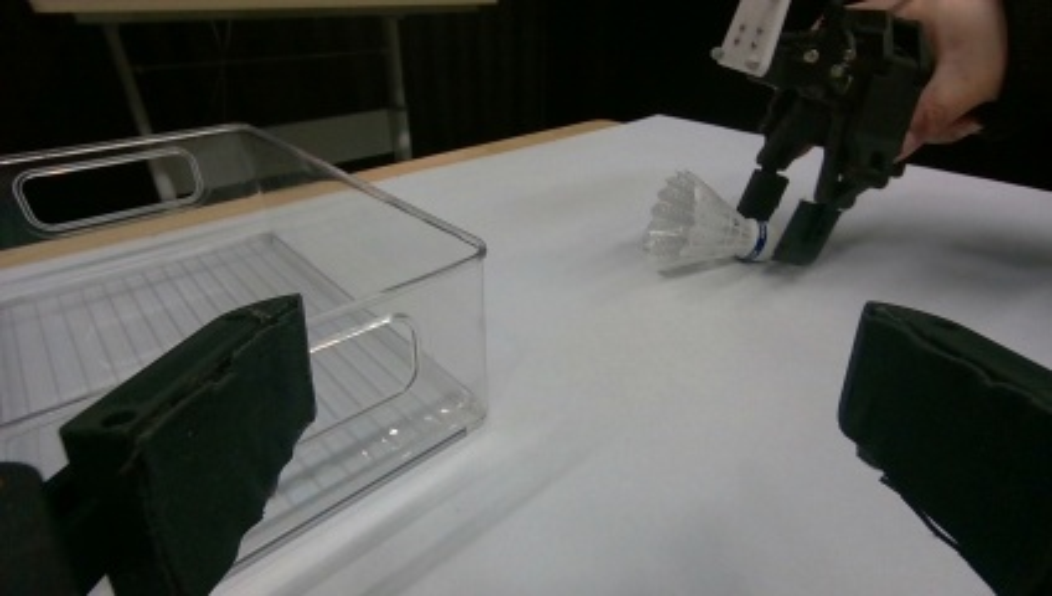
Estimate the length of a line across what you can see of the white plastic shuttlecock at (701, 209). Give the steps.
Real size ~ 5.2 cm
Edge pixels: (698, 177), (707, 261)
Apparent size = sqrt((707 - 698)**2 + (261 - 177)**2) = 84 px
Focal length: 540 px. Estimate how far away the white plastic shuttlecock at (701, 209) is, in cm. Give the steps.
Depth = focal length * real size / apparent size = 540 * 5.2 / 84 = 33.4 cm
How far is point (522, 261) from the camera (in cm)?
35.1
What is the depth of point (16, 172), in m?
0.28
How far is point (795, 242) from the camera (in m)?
0.32
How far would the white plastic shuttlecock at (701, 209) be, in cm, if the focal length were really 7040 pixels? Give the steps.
Depth = focal length * real size / apparent size = 7040 * 5.2 / 84 = 435.8 cm
